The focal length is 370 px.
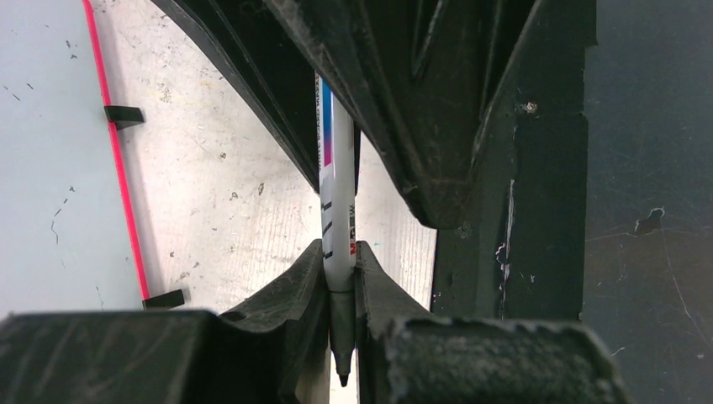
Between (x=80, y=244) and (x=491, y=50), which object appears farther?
(x=80, y=244)

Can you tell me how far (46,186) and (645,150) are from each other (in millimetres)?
488

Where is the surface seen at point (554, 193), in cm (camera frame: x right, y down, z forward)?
(18.1, -1.2, 32.7)

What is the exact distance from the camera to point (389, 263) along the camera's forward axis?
1.028 ft

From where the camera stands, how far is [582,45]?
1.129 ft

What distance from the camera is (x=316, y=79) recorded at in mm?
105

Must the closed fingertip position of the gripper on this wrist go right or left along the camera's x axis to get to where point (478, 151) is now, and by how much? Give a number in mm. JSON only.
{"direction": "right", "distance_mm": 33}

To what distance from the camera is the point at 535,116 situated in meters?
0.334

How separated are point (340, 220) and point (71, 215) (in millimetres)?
241

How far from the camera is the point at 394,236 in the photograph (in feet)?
1.038

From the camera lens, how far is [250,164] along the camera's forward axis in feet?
1.040

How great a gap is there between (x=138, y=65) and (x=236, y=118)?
4.01 inches

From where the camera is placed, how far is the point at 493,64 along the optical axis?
0.253 ft

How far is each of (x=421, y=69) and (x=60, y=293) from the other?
27.4 cm

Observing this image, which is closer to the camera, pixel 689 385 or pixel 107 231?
pixel 107 231

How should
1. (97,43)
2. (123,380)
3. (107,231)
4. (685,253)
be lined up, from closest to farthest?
(123,380) < (107,231) < (97,43) < (685,253)

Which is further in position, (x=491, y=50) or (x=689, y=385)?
(x=689, y=385)

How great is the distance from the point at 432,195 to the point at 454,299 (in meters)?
0.259

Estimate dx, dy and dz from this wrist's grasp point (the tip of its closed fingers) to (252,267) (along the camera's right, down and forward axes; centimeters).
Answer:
(-8.1, 3.4, 15.8)

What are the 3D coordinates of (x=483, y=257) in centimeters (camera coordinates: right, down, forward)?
(11.2, 4.4, 31.7)

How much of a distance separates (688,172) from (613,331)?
6.49 inches

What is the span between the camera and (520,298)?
31.4 centimetres

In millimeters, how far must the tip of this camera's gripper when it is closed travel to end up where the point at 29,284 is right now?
209

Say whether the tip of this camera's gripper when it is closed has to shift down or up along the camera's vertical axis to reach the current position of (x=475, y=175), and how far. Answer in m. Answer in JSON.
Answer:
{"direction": "up", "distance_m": 0.024}

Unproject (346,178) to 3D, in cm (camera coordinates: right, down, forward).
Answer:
(-0.2, -0.8, 10.3)

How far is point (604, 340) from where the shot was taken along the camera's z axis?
315mm

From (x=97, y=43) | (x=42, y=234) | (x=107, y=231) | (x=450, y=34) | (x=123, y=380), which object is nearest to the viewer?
(x=123, y=380)
